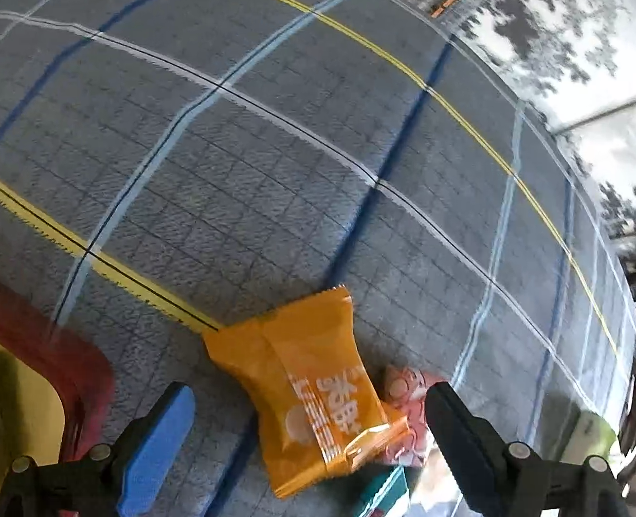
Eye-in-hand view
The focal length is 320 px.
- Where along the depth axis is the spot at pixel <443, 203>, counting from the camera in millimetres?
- about 188 mm
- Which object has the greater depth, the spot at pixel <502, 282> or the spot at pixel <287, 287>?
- the spot at pixel <502, 282>
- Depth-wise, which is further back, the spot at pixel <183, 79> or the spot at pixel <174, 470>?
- the spot at pixel <183, 79>
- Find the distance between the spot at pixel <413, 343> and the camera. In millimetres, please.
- about 162 mm
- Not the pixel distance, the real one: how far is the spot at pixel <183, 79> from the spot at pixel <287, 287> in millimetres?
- about 126 mm
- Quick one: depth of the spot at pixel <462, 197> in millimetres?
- about 197 mm
